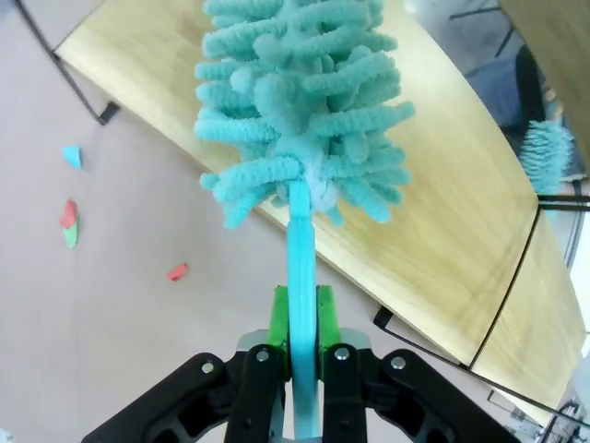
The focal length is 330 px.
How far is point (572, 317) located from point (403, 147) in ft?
1.455

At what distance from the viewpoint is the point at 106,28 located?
138 millimetres

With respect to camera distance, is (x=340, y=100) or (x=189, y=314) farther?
(x=189, y=314)

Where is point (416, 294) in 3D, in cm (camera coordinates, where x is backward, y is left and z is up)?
(-22.9, -8.8, -4.9)

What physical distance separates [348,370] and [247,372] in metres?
0.030

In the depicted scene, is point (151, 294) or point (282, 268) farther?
point (282, 268)

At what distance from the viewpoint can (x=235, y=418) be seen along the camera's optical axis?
7.6 cm

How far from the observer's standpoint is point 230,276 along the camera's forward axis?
0.340 meters

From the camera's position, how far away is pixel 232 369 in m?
0.099

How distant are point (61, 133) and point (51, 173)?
0.136ft

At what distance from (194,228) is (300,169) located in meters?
0.246

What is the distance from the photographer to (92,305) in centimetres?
28.7

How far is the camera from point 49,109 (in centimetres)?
25.5

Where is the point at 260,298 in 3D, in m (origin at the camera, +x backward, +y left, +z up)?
(-0.354, 0.038, -0.077)

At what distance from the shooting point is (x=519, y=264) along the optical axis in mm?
290

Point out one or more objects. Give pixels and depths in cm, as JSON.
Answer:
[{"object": "shelf board", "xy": [452, 212], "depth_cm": 23.8}, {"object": "teal fluffy duster", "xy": [304, 121], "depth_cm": 9.6}]

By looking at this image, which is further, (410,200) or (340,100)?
(410,200)

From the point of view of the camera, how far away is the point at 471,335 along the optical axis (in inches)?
10.33
